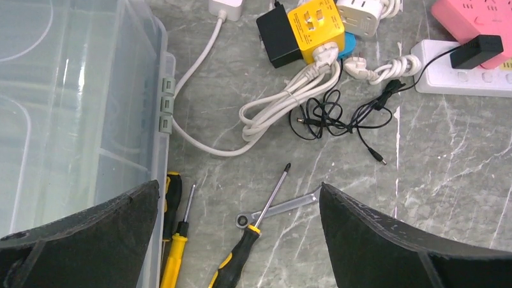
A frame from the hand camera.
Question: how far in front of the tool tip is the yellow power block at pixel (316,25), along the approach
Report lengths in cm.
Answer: 27.6 cm

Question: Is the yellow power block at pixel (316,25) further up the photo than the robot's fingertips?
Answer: yes

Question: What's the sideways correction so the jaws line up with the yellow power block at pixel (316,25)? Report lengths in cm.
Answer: 9.1 cm to the right

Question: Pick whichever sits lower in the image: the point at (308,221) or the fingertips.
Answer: the point at (308,221)

